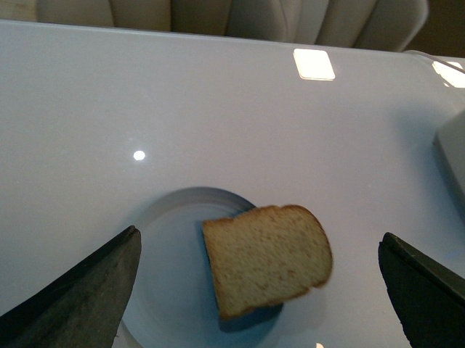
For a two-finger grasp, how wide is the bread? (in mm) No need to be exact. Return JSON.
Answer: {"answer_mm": 137}
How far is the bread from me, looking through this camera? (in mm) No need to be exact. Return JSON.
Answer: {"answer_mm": 325}
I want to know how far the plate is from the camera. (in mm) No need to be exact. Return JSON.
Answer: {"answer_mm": 323}
